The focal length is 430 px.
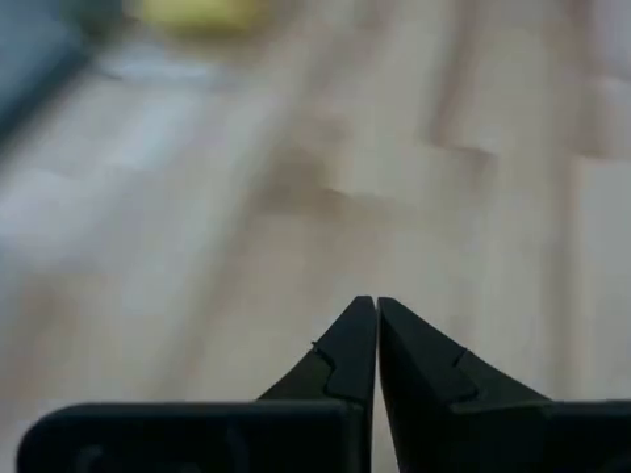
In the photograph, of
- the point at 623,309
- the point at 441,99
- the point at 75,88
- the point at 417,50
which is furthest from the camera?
the point at 75,88

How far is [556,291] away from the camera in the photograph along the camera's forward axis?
187 mm

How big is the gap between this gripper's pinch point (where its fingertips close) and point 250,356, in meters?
0.108

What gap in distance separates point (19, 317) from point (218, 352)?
0.125m

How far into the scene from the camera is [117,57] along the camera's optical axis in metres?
0.403

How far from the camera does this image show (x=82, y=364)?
0.709 feet

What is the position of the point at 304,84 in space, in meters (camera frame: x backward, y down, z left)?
(-0.319, -0.113, 0.008)

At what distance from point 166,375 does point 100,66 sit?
0.320 metres

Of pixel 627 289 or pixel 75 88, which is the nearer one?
pixel 627 289

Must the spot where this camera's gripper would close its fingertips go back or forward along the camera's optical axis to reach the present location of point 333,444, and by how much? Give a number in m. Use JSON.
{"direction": "back", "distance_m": 0.074}

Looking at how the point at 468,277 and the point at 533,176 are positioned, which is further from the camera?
the point at 533,176

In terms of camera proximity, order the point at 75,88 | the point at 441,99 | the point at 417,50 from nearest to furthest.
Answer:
the point at 441,99 → the point at 417,50 → the point at 75,88

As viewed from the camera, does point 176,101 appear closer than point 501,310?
No

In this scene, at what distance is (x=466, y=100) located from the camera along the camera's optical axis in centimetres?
27.3

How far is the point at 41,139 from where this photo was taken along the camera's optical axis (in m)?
0.346

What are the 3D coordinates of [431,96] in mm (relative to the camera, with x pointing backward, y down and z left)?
(-283, -94, -78)

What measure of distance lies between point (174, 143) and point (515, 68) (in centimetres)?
24.3

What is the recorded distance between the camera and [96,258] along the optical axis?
258 mm

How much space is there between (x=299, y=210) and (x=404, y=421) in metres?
0.178

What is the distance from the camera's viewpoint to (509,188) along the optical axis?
0.225m

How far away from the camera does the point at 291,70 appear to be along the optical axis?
1.094ft

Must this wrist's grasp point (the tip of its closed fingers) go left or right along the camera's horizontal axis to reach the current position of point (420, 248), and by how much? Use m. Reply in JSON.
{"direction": "right", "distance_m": 0.038}

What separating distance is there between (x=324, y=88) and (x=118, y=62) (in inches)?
8.26

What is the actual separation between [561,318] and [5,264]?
313 millimetres

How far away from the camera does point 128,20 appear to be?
444 mm

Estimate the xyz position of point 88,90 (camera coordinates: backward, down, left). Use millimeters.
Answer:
(-377, -127, 196)

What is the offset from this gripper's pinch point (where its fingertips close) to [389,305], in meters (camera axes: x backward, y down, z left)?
(0.009, -0.004, -0.002)
